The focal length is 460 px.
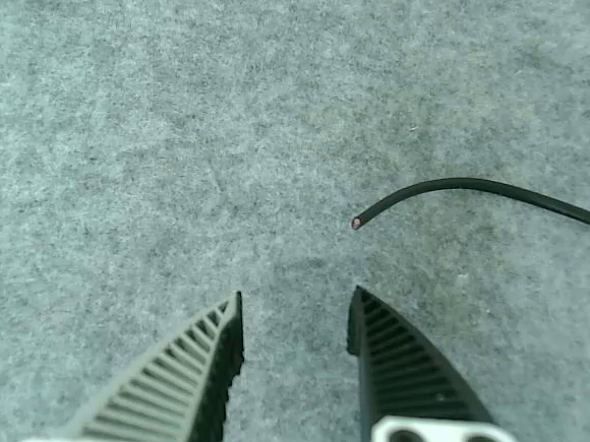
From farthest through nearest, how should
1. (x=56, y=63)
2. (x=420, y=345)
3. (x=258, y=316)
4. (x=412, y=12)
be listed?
(x=412, y=12) → (x=56, y=63) → (x=258, y=316) → (x=420, y=345)

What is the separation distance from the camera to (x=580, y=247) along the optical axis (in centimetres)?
19.4

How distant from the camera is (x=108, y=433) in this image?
79 mm

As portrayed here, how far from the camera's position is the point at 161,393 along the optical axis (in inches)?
3.52

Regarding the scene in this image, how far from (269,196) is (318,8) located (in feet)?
0.322

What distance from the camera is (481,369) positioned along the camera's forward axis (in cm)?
17.7

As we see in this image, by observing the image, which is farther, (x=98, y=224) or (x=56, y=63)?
(x=56, y=63)

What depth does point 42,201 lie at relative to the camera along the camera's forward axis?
18.4 centimetres

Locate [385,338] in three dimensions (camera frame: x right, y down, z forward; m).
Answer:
(0.021, 0.028, 0.108)

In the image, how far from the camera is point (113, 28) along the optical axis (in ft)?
0.687

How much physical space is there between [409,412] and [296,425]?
0.302ft

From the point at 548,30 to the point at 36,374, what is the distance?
26.9 cm

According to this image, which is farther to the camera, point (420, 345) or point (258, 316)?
point (258, 316)

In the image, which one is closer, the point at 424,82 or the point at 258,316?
the point at 258,316

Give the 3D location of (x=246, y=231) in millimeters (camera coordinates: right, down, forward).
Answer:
(-20, 4, 186)

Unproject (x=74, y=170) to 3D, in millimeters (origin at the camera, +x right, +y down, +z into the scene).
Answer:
(-91, -21, 189)

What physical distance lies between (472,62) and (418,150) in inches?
2.14

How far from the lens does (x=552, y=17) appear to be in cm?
22.9

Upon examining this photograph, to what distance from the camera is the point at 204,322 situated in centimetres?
11.2

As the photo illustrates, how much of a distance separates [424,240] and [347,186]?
0.127 ft

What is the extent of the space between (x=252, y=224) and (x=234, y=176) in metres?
0.022

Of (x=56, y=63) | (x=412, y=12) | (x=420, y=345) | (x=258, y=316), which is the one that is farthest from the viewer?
(x=412, y=12)

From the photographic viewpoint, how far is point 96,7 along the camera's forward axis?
0.696 feet
